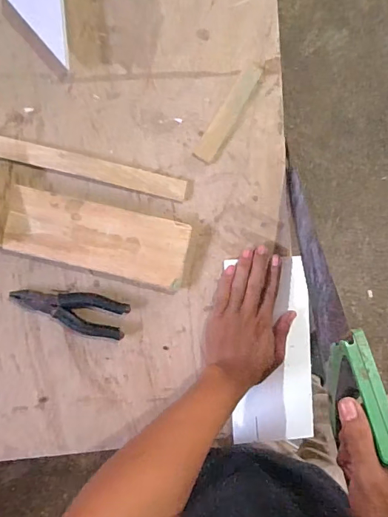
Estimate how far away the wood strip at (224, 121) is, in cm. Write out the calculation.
Edge pixels: (260, 66), (201, 161)
Real size across the line of sight ≈ 14.4 cm
Size in pixels = √((260 - 201)² + (161 - 66)²) = 112 px
Focal length ≈ 410 px
Distance = focal length × real size / size in pixels = 410 × 14.4 / 112 = 52.7 cm
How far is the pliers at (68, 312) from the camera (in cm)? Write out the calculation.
Edge pixels: (11, 300), (118, 327)
Real size across the line of sight ≈ 14.2 cm
Size in pixels = √((118 - 11)² + (327 - 300)²) = 110 px
Distance = focal length × real size / size in pixels = 410 × 14.2 / 110 = 52.9 cm
